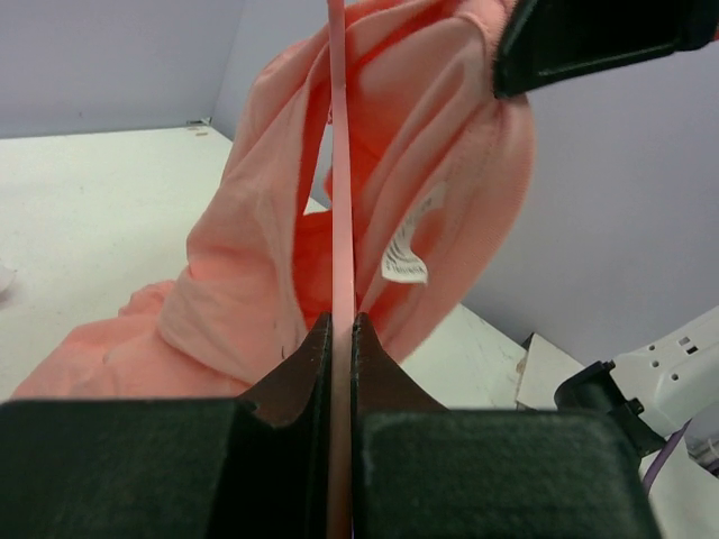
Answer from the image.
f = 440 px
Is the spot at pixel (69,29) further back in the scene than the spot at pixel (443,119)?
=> Yes
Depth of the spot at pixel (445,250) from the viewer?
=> 153 millimetres from the camera.
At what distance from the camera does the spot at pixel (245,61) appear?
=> 808 millimetres or so.
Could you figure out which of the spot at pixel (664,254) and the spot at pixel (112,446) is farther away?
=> The spot at pixel (664,254), it's more distant.
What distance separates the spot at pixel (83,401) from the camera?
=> 35 millimetres from the camera.
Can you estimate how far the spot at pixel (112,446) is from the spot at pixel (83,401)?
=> The distance is about 6 millimetres.
